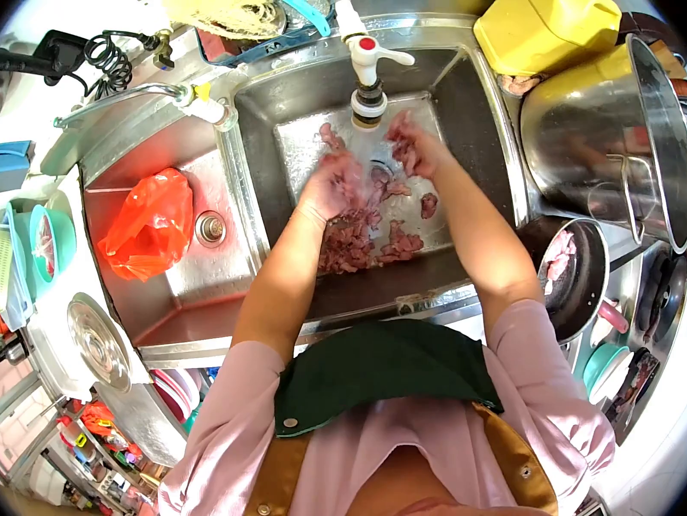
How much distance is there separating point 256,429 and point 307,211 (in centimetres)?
31.7

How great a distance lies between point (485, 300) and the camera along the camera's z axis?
318mm

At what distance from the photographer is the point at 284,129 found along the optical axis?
641 mm

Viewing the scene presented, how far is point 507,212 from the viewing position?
0.441 m

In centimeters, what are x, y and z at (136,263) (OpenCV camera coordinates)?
(-43.5, 1.0, 43.2)

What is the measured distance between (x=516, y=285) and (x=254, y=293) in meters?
0.339

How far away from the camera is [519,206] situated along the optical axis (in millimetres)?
410

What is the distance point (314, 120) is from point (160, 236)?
0.597 m

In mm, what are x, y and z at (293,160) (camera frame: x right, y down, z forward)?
(-133, -259, 663)

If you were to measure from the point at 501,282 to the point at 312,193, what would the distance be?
303mm

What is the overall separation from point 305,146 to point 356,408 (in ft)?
2.065

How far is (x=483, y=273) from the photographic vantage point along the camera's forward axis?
315 mm

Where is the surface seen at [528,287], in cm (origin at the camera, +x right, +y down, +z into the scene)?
(23.3, 3.5, 27.1)

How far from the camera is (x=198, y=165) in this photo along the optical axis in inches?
26.31

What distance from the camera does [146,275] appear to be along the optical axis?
458 mm

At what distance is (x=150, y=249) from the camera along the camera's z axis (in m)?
0.673

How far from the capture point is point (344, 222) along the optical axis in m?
0.690
